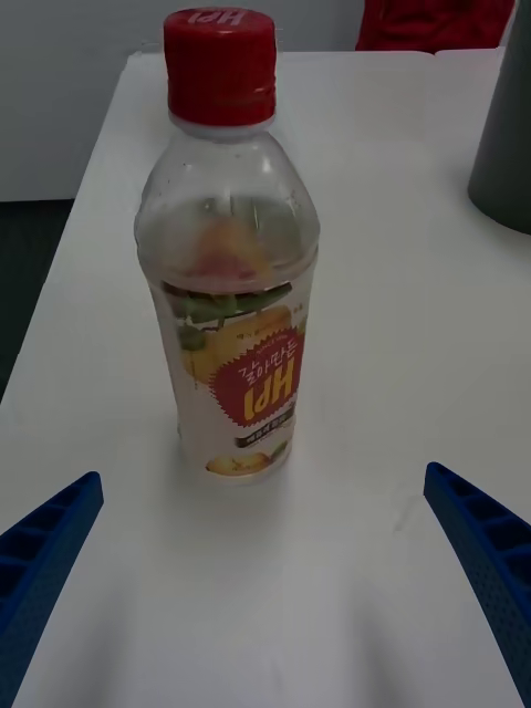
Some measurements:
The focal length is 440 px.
Set the gripper width for the bottle at (227, 247): how wide is it?
About 6.2cm.
What's the z-distance of the bottle at (227, 247) from the camera?
About 13.2cm.
